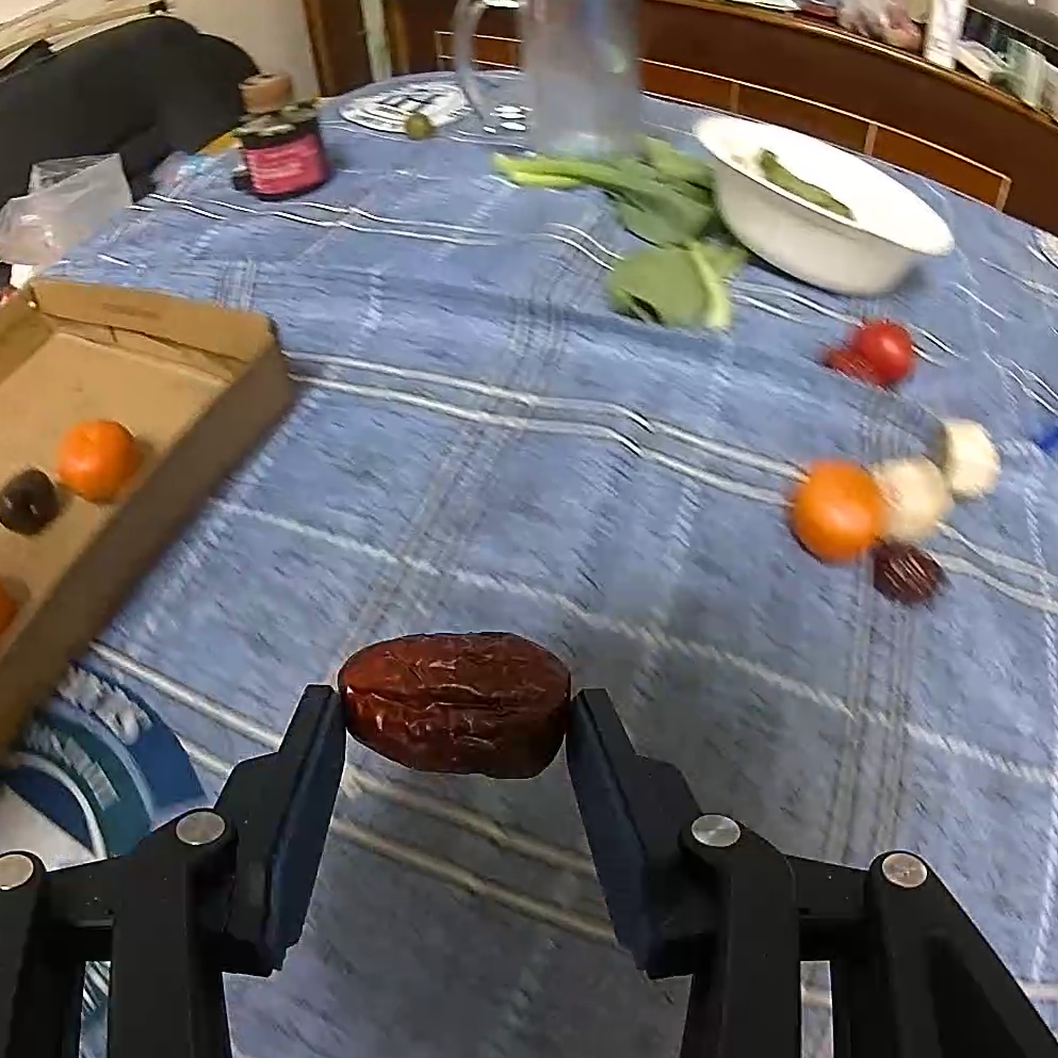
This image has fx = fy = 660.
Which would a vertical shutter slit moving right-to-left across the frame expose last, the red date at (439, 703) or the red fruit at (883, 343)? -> the red date
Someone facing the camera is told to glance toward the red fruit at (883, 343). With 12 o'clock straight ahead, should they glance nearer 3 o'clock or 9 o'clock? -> 9 o'clock
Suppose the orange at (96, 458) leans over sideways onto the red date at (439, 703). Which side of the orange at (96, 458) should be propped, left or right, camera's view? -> right
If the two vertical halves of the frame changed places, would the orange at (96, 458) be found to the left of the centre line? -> no
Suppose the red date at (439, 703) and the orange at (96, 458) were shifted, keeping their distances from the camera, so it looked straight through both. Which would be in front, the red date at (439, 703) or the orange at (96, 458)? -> the red date
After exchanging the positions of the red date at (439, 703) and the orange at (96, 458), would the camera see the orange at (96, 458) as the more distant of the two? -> no
